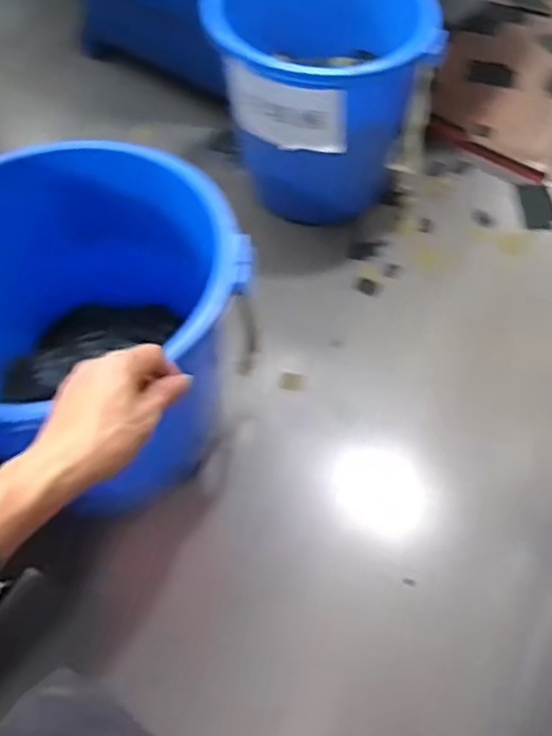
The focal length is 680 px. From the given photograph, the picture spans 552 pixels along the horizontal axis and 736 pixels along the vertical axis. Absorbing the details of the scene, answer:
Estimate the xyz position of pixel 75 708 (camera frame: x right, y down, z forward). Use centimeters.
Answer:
(-18.3, 31.8, 80.8)

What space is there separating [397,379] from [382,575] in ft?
1.589

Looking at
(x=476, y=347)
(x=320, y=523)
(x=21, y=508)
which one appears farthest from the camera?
(x=476, y=347)

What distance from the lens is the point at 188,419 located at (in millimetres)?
1552

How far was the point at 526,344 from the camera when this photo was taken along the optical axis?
5.719 ft

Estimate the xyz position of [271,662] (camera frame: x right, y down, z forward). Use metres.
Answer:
(0.012, 0.546, 1.504)

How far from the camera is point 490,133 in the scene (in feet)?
6.814

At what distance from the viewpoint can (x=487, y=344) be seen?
1793 mm

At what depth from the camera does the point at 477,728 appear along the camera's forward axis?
4.562 feet

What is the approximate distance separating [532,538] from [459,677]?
0.314 meters

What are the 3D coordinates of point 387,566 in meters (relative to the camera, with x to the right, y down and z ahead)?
(0.256, 0.411, 1.583)

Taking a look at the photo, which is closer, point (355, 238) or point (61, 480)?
point (61, 480)

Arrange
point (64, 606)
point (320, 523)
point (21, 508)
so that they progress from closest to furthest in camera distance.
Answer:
point (21, 508) → point (64, 606) → point (320, 523)

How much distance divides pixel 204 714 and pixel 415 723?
386mm

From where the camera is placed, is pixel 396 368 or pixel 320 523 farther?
pixel 396 368

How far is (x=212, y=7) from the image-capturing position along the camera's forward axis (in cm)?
157.3

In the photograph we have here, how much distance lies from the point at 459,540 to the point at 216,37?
1.298 metres

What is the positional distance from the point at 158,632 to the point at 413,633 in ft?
1.626

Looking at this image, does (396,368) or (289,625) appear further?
(396,368)

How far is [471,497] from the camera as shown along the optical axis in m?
1.662

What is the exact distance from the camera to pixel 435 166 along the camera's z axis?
2.023m

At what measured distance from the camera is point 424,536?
5.297 feet

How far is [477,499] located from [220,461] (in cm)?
60.0
